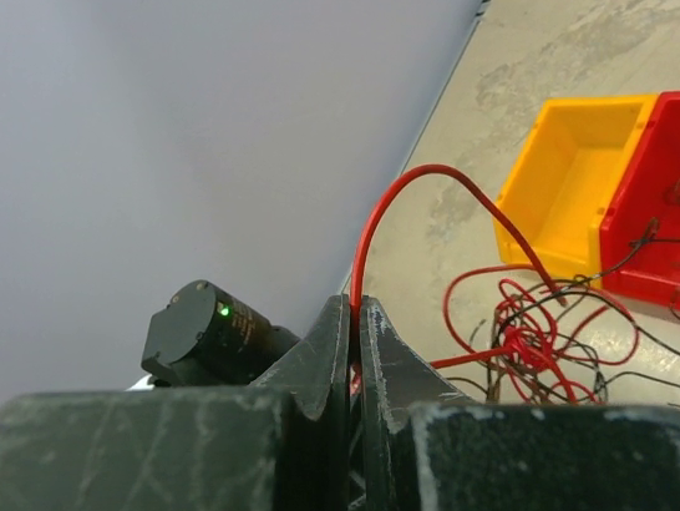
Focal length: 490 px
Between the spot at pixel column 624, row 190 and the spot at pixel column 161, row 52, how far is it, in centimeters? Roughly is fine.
56 cm

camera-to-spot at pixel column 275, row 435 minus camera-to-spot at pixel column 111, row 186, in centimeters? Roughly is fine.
-59 cm

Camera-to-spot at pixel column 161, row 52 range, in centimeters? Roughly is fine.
63 cm

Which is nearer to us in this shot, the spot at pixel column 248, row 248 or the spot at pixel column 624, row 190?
the spot at pixel column 624, row 190

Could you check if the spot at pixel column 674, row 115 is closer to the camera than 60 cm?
yep

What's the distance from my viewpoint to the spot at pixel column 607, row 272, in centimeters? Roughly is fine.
42 cm

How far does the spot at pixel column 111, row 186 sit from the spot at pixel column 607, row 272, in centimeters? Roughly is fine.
58 cm

